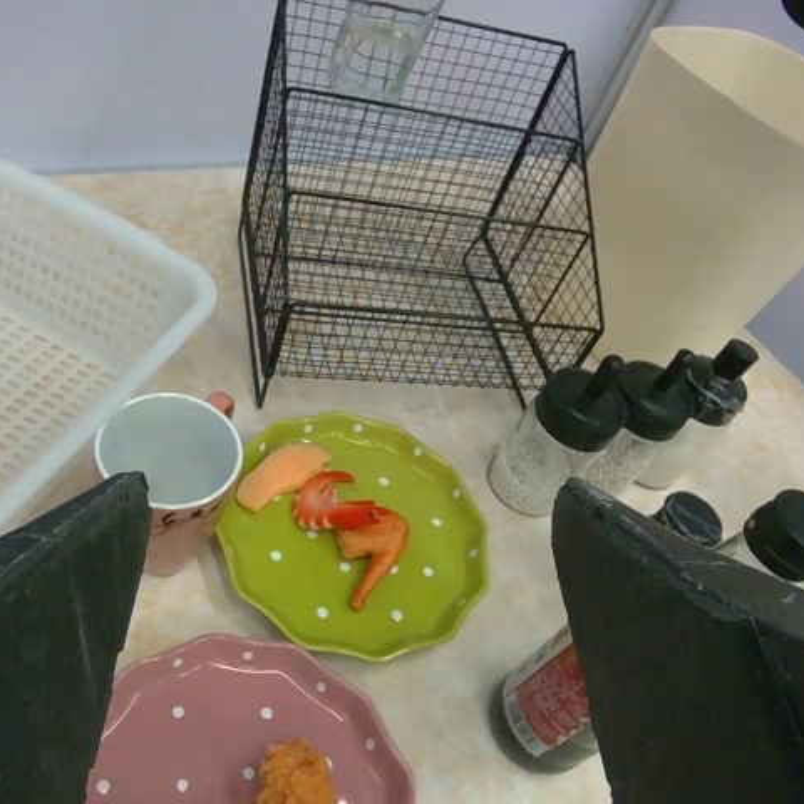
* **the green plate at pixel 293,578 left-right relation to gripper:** left
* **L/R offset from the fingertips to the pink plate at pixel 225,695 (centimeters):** left: 6.8
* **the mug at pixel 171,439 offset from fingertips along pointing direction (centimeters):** 19.0
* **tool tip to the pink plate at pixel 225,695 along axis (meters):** 0.058
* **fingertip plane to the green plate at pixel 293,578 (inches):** 5.4
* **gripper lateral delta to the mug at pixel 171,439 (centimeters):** left: 10.7
